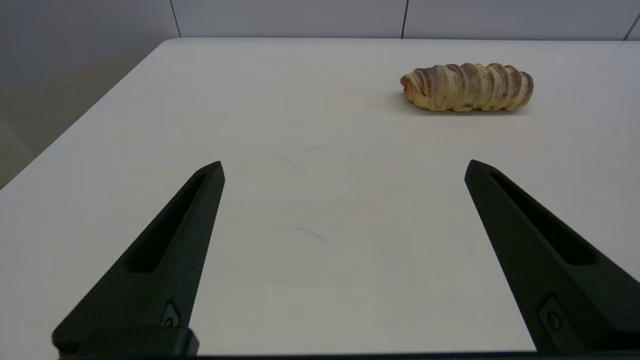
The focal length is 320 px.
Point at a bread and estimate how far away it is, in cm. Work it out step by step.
Position in the image: (490, 88)
Opposite edges: (403, 88), (533, 85)
Span in the image = sqrt((533 - 403)**2 + (88 - 85)**2) = 130 px
Physical span ~ 14.8 cm
Distance from the camera = focal length * physical span / span in the image = 320 * 14.8 / 130 = 36.4 cm
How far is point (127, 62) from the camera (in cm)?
60.1
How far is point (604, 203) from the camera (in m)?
0.275
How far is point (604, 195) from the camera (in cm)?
28.3
